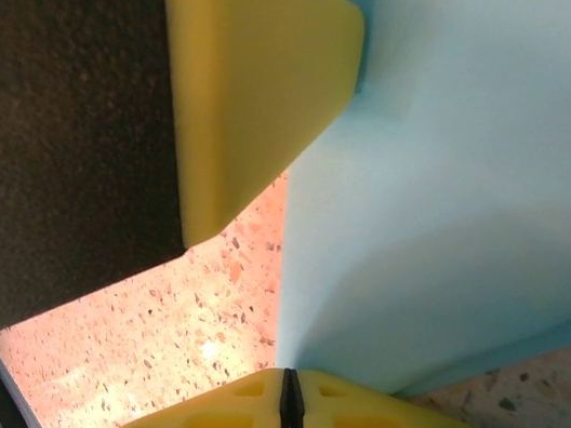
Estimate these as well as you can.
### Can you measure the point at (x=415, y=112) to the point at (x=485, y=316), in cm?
Around 3.4 cm, point to point.

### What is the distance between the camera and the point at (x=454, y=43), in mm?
Roughly 63 mm from the viewpoint.

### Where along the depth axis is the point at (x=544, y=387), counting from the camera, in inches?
Roughly 2.4 in.

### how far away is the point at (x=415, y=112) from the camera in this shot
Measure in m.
I'd say 0.068 m.

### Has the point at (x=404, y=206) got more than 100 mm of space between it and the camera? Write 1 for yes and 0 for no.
0

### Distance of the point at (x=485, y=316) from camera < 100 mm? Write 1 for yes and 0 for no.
1

